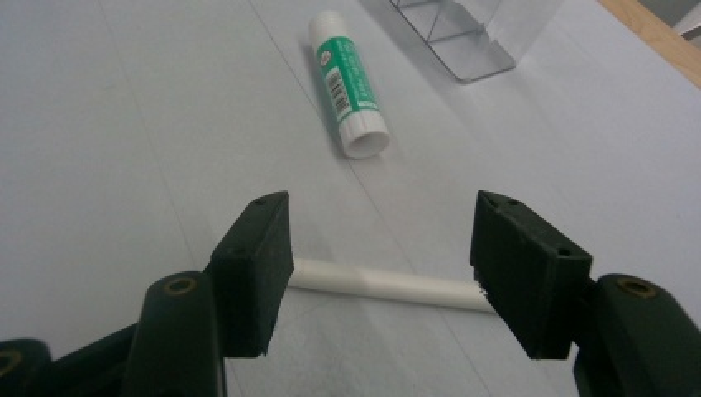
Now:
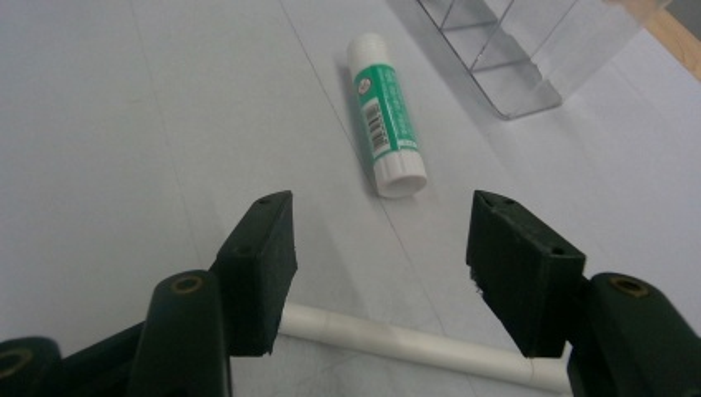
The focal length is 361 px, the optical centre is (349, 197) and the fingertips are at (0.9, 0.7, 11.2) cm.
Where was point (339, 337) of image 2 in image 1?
[316, 279]
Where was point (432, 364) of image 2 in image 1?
[406, 300]
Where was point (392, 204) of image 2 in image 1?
[360, 163]
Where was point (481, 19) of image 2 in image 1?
out of view
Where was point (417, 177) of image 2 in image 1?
[379, 134]
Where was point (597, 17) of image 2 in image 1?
out of view
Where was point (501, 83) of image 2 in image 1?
[457, 51]
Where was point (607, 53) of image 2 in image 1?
[548, 13]
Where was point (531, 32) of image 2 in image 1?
[481, 3]
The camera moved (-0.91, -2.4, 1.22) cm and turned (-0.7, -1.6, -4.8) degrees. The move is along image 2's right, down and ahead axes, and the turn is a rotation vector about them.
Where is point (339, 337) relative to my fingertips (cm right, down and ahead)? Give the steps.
Match in image 1: (316, 279)
Lens distortion: small
With the camera's turn undone = (316, 279) rotated by (0.7, 1.6, 4.8) degrees = (320, 272)
Parallax in y = 272 − 337 = -65 px
Pixels from centre = 272 − 197 = 75 px
Depth = (focal length × move down − pixels from centre × move ahead) ÷ parallax = (361 × (-2.4) − 75 × 1.22) ÷ (-65) = (-866.4 − 91.5) ÷ (-65) = -957.9 ÷ (-65) = 14.7 cm
Right of the camera = (x − centre x) × depth ÷ focal length = (339 − 349) × 14.7 ÷ 361 = -0.4 cm
Down from the camera = (y − centre y) × depth ÷ focal length = (337 − 197) × 14.7 ÷ 361 = 5.7 cm
From the fingertips = (right, down, depth) − fingertips = (-0.4, 5.7, 14.7) − (0.9, 0.7, 11.2) = (-1.3, 5.0, 3.5) cm
Would the fingertips close on that exact spot? no
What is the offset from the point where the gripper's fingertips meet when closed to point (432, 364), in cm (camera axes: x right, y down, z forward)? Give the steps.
Match in image 1: (406, 300)
Lens distortion: small
With the camera's turn undone = (406, 300) rotated by (0.7, 1.6, 4.8) degrees = (407, 301)
Parallax in y = 301 − 364 = -63 px
Pixels from centre = 301 − 197 = 104 px
Depth = (focal length × move down − pixels from centre × move ahead) ÷ parallax = (361 × (-2.4) − 104 × 1.22) ÷ (-63) = (-866.4 − 126.88) ÷ (-63) = -993.28 ÷ (-63) = 15.8 cm
Right of the camera = (x − centre x) × depth ÷ focal length = (432 − 349) × 15.8 ÷ 361 = 3.6 cm
Down from the camera = (y − centre y) × depth ÷ focal length = (364 − 197) × 15.8 ÷ 361 = 7.3 cm
From the fingertips = (right, down, depth) − fingertips = (3.6, 7.3, 15.8) − (0.9, 0.7, 11.2) = (2.7, 6.6, 4.6) cm
Would the fingertips close on that exact spot? no
